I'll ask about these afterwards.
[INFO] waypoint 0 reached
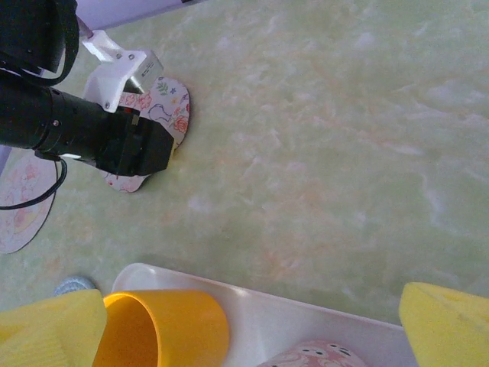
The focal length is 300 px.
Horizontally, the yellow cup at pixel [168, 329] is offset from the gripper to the left.
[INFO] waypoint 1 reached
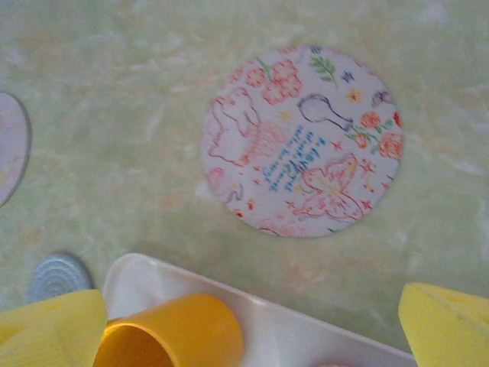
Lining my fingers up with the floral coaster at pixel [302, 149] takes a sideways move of 47 mm right.
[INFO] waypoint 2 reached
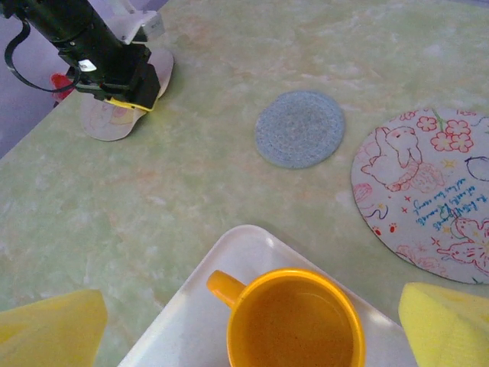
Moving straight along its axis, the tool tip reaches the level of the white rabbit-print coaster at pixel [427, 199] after 180 mm.
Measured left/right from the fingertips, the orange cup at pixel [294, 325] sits 40 mm right.
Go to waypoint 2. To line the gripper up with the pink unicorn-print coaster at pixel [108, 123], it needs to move 211 mm left.
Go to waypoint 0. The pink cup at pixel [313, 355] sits 117 mm from the gripper's fingertips.
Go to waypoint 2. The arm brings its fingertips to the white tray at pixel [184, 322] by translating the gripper 62 mm left, 171 mm down and 136 mm forward.
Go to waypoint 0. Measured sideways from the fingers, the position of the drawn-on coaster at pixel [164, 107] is 115 mm left.
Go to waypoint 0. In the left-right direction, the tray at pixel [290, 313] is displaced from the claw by 36 mm right.
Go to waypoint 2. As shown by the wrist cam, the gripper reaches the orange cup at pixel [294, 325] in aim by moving down.
